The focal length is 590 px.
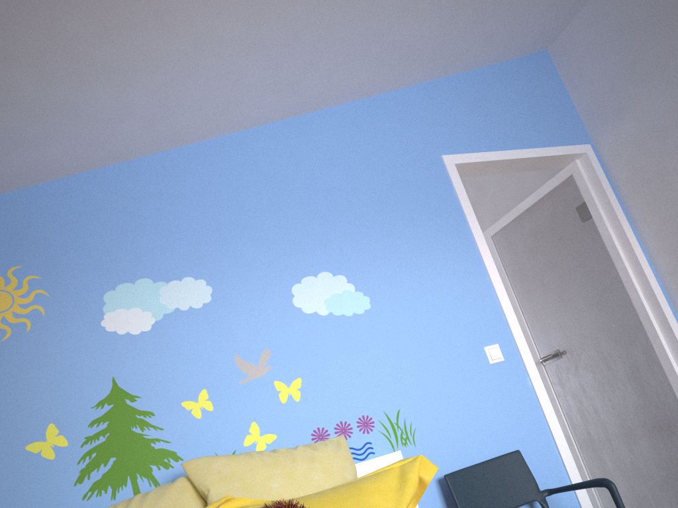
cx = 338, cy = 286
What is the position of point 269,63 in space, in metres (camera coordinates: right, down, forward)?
(-0.28, -0.88, 2.32)

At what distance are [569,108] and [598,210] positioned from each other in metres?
0.66

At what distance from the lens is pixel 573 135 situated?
3404 millimetres

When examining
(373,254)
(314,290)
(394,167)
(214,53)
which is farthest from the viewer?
(394,167)

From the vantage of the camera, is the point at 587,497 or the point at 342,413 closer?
the point at 342,413

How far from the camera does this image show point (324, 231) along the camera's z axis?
2599mm

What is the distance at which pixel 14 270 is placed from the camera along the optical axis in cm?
211

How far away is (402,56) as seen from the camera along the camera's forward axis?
2.80 meters

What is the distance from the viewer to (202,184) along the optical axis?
2.49m

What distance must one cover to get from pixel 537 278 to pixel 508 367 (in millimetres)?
1342

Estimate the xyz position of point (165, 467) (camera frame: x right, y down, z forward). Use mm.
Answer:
(-599, 625, 2021)

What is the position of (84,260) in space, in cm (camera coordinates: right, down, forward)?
(-96, -10, 220)

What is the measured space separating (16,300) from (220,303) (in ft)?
2.35

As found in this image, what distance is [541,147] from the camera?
3.26m

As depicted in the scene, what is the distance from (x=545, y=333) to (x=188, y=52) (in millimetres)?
2800

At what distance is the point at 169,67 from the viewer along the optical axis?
205 cm

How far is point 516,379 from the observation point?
2627 millimetres

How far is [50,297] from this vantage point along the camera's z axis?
211 cm

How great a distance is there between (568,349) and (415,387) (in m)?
1.64

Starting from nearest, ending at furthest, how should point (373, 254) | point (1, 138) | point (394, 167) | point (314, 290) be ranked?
point (1, 138), point (314, 290), point (373, 254), point (394, 167)

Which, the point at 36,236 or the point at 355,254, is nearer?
the point at 36,236

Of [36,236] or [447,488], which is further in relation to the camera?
[447,488]

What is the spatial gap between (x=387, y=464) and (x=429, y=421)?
311 millimetres
